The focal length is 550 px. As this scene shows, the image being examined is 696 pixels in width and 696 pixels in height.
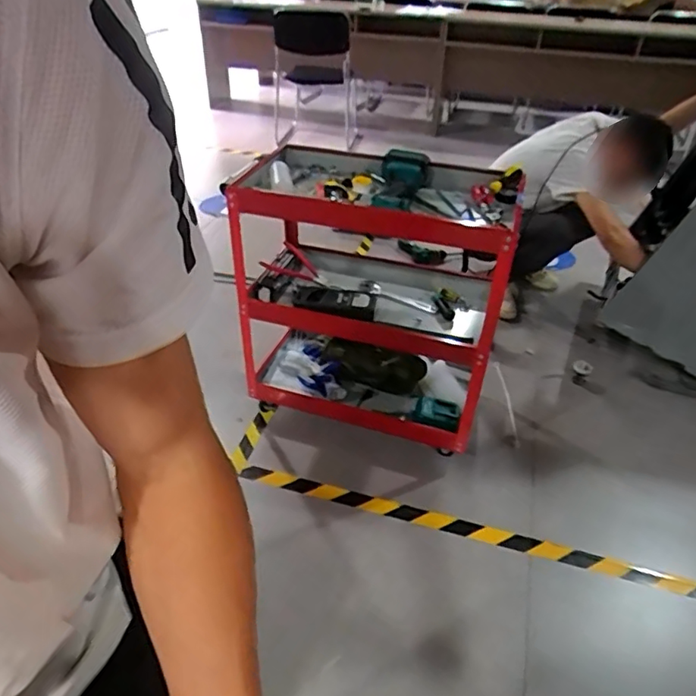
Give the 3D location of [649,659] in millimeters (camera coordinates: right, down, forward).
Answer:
(645, 667, 1185)

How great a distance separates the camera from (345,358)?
1.683m

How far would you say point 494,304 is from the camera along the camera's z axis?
1.233 meters

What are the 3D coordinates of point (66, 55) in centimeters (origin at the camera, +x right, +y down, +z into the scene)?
(-8.5, -8.8, 16.7)

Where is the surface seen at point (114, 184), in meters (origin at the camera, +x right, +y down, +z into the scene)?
(-0.084, -0.059, 0.199)

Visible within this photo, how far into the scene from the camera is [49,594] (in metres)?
0.295

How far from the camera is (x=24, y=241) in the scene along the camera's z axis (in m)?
0.195

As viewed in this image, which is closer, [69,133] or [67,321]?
[69,133]

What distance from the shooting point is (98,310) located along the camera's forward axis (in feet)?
0.748

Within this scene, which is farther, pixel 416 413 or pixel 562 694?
pixel 416 413

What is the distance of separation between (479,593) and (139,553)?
1.066 m

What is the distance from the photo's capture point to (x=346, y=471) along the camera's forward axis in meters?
1.504

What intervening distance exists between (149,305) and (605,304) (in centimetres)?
180.3

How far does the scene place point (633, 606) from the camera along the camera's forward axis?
1241 mm

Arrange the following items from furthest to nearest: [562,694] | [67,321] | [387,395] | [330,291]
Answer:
[387,395], [330,291], [562,694], [67,321]

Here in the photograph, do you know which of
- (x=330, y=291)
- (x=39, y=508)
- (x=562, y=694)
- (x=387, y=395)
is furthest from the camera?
(x=387, y=395)

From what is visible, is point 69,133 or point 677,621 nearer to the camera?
point 69,133

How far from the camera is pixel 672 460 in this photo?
1.526 meters

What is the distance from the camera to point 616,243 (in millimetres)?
1622

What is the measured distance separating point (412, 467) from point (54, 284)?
1.374 meters

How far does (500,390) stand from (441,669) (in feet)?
2.997

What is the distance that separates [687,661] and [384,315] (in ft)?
3.346

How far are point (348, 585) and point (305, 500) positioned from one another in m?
0.255
